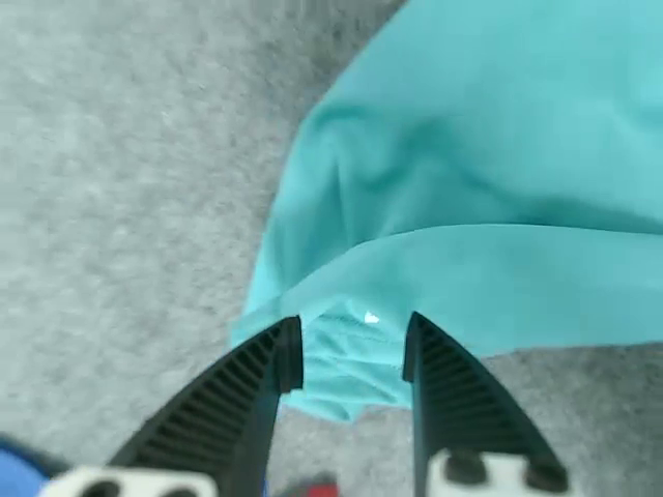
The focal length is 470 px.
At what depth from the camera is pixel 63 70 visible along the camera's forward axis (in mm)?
240

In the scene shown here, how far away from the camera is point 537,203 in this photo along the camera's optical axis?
0.201 metres

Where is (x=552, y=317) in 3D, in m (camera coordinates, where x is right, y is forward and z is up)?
(0.094, 0.197, -0.029)

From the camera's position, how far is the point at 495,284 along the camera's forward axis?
19.4 centimetres

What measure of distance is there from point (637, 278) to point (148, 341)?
23.9cm

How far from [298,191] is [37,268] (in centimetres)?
16.2

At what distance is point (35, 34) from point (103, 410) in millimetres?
208

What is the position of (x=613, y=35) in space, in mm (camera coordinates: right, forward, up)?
(113, 186, 85)

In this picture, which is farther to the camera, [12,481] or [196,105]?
[12,481]

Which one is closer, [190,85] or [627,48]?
[627,48]

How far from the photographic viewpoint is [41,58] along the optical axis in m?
0.242

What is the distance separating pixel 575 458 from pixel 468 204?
0.434 ft

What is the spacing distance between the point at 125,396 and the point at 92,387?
0.071 ft

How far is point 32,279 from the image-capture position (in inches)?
10.49

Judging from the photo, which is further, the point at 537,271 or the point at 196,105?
the point at 196,105

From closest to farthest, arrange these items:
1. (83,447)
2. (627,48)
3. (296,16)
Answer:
1. (627,48)
2. (296,16)
3. (83,447)

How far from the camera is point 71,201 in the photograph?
0.252 metres

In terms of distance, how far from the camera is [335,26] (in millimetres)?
208

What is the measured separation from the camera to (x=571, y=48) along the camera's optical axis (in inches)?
7.48

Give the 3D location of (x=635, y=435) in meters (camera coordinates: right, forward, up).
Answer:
(0.140, 0.214, -0.086)

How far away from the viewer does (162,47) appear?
0.227 meters

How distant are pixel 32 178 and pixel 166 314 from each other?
0.341 ft

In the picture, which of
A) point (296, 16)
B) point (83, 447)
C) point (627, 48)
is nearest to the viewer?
point (627, 48)
